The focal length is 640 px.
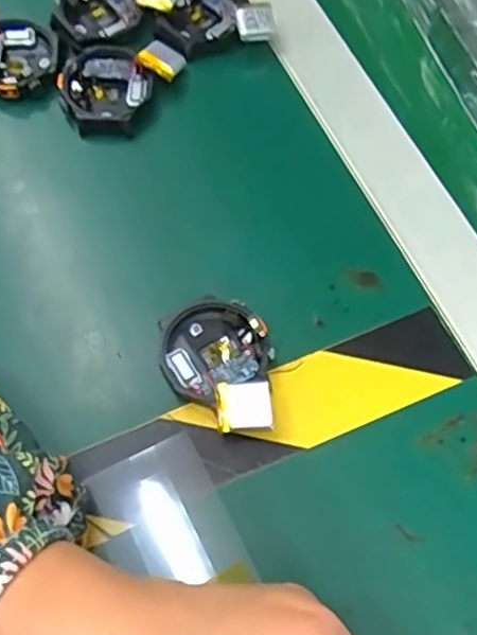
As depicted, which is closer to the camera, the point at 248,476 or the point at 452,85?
the point at 248,476

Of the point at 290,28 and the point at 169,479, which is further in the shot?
the point at 290,28

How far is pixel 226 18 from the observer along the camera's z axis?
38.5cm

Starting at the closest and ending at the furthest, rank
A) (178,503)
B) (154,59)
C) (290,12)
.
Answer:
(178,503)
(154,59)
(290,12)

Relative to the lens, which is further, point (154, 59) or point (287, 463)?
point (154, 59)

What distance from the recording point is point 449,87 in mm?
394

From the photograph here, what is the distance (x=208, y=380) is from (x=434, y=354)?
10.8 cm

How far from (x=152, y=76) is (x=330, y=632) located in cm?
29.8

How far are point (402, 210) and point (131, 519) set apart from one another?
0.676ft

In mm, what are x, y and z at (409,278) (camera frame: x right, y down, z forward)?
(84, -19, 318)

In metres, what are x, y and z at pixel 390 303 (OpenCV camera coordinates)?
(0.074, -0.006, 0.311)

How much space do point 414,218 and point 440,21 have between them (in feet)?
0.456

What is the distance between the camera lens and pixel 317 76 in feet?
1.220

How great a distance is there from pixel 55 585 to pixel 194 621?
0.137ft

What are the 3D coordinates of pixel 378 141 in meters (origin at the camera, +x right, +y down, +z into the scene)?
(0.077, -0.095, 0.358)

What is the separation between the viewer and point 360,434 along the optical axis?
0.281 m

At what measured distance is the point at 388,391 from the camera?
0.952 ft

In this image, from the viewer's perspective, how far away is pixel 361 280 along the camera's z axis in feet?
1.040

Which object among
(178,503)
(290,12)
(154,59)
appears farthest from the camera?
(290,12)

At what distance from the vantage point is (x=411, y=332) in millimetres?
307

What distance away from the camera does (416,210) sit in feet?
1.112

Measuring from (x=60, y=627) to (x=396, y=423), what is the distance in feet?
0.559

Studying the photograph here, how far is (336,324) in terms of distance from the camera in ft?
1.000
